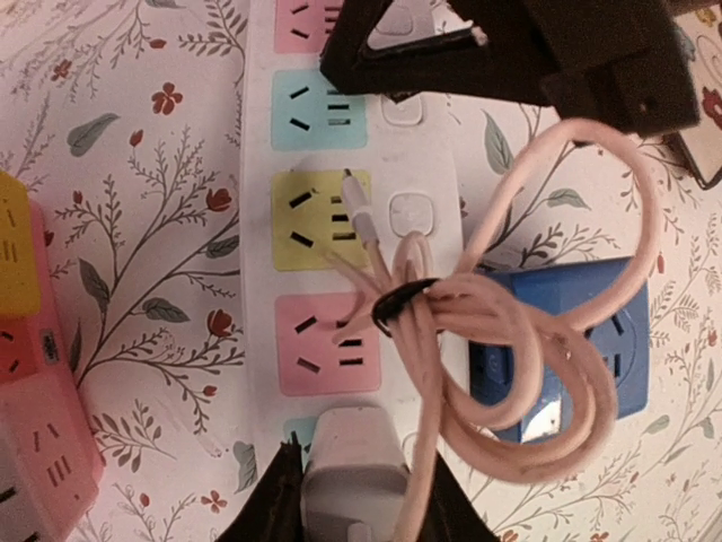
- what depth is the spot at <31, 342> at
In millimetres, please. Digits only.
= 120
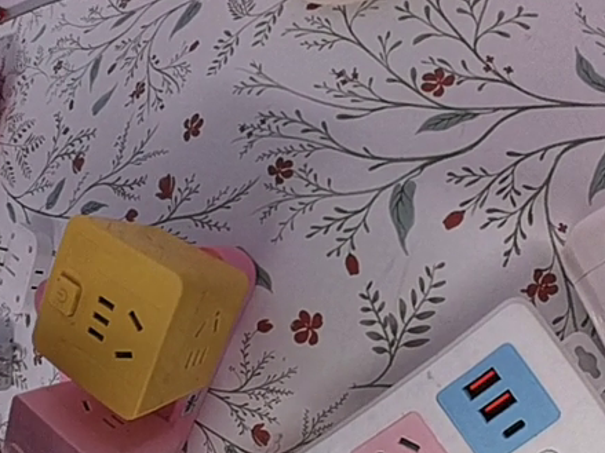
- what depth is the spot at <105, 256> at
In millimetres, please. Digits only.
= 158
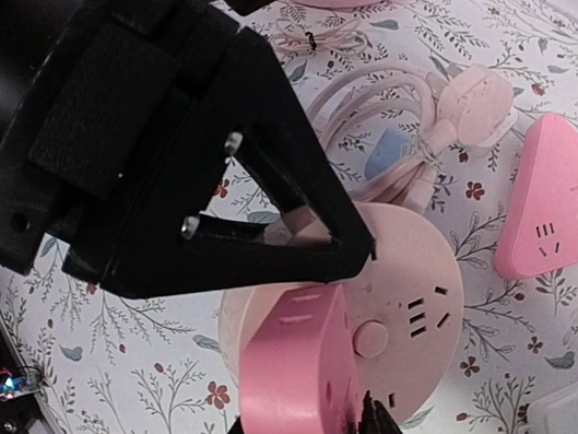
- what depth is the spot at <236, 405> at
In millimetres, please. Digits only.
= 236
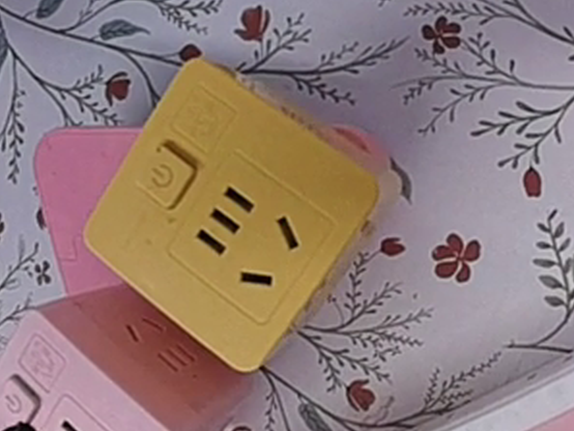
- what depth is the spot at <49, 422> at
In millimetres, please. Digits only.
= 176
